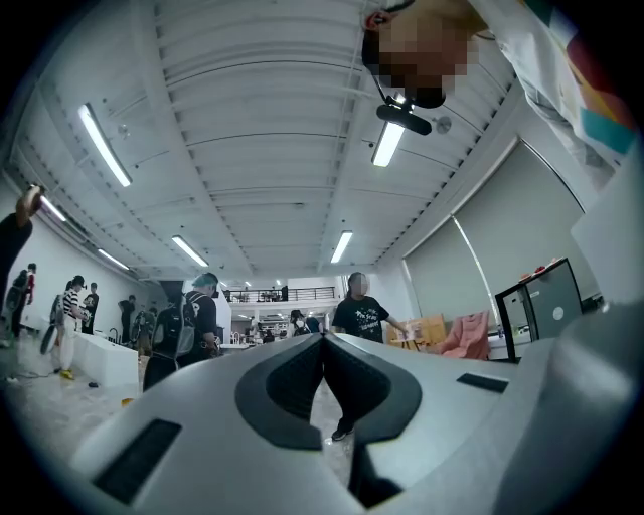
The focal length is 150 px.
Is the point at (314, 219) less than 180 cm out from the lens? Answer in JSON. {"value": false}
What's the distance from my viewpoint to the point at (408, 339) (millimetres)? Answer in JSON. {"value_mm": 2148}
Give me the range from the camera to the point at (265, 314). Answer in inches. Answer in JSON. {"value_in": 188.1}
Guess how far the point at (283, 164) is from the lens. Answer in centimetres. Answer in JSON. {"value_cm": 166.2}
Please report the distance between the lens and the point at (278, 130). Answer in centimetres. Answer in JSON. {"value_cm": 128.7}
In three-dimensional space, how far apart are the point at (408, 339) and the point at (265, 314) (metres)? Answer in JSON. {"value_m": 4.242}
